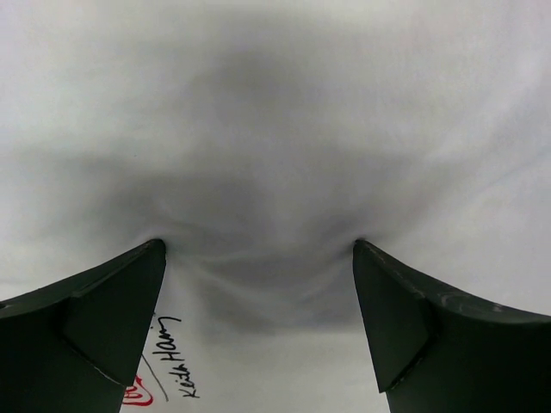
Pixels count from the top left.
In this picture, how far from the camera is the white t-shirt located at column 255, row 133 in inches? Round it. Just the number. 5
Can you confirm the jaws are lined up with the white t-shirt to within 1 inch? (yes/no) No
